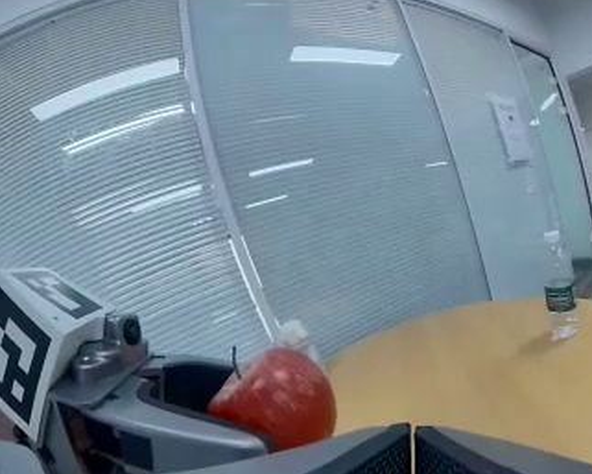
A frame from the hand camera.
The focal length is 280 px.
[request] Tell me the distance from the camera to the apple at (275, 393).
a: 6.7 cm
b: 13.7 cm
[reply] b
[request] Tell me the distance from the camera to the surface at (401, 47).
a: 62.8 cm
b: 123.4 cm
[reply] b
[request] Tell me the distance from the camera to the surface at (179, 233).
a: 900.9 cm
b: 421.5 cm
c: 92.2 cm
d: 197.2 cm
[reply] c
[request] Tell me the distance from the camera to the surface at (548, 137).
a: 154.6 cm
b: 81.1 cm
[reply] a
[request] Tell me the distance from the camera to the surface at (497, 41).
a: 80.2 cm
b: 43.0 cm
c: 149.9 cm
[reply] c
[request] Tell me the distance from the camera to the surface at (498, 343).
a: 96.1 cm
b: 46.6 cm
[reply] b
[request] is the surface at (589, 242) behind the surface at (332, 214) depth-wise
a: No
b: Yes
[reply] b
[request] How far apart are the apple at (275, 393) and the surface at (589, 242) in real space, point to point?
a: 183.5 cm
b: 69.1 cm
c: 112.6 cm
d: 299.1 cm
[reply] d
